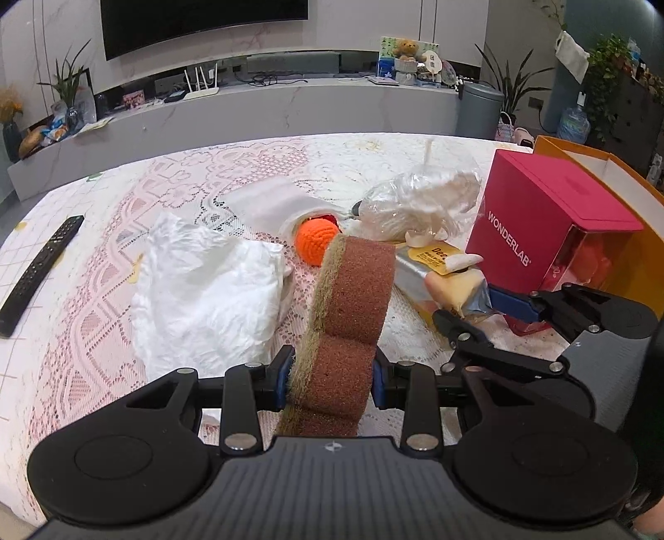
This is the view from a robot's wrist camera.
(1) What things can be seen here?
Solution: Sponge, gripper, remote control, crumpled white bag, clear plastic bag, orange ball-like item, red box, orange box, TV, router, plants
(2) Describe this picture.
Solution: A black gripper holds a brown sponge over a cluttered table with a lace-patterned cloth, in a room with a TV on the wall and some plants.
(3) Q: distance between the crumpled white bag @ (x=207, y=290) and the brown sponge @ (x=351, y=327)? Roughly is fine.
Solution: 11 centimetres.
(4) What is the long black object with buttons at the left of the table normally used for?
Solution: It is a remote control, used to operate a device such as a TV from a distance.
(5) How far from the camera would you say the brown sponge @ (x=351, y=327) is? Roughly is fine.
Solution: 12 centimetres.
